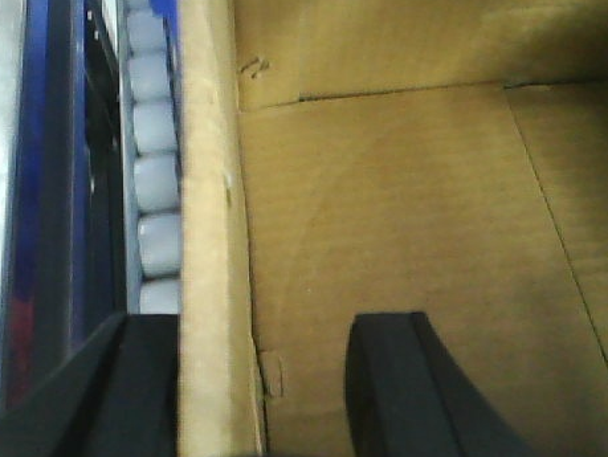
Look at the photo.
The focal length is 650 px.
the spot at pixel (x=519, y=350) z-depth ... 29.4 cm.
the spot at pixel (x=356, y=224) z-depth ... 31.1 cm.
the spot at pixel (x=362, y=72) z-depth ... 31.8 cm.
